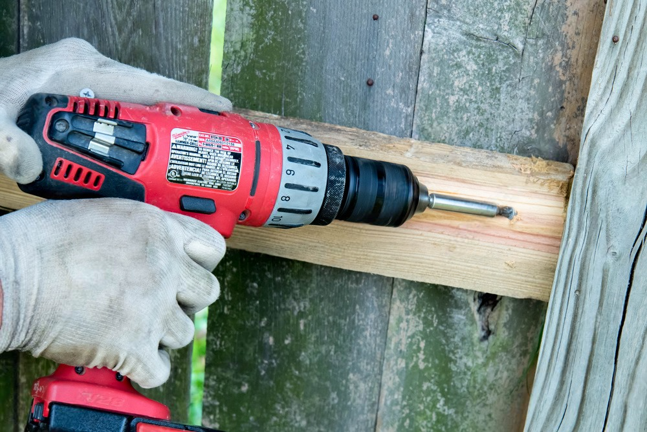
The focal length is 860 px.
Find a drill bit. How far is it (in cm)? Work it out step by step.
Pixel: (468, 206)
Endpoints: (421, 196), (516, 213)
Span in pixels = √((516 − 421)² + (213 − 196)²) = 97 px
True span ≈ 5.9 cm
Depth = focal length × true span / span in pixels = 860 × 5.9 / 97 = 52.3 cm
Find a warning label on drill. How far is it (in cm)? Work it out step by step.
Pixel: (204, 159)
Endpoints: (170, 152), (240, 167)
Span in pixels = √((240 − 170)² + (167 − 152)²) = 72 px
True span ≈ 4.0 cm
Depth = focal length × true span / span in pixels = 860 × 4.0 / 72 = 47.8 cm
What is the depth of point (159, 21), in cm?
54.9
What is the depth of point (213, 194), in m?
0.49
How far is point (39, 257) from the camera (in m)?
0.45
